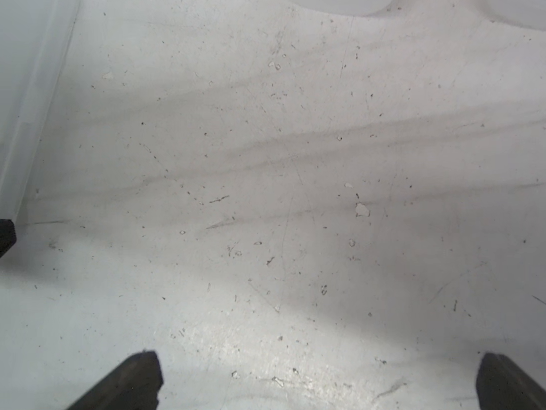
what is distance of the spot at (330,221) to the camera
A. 31 cm
B. 20 cm
Answer: B
what is distance of the spot at (37,254) to the camera
A. 73 cm
B. 26 cm
C. 44 cm
Answer: B
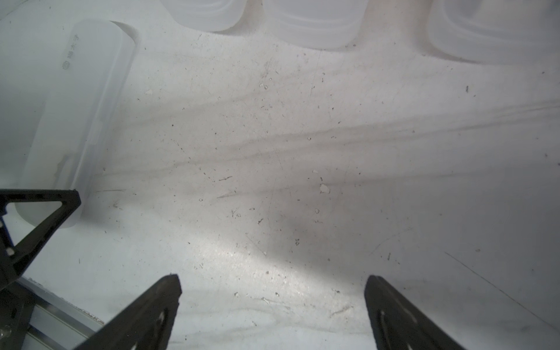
what is distance of the spot at (89,253) to the camera
A. 21 cm
B. 39 cm
Answer: A
what is distance of the spot at (59,203) to the camera
A. 38 cm
B. 18 cm
Answer: B
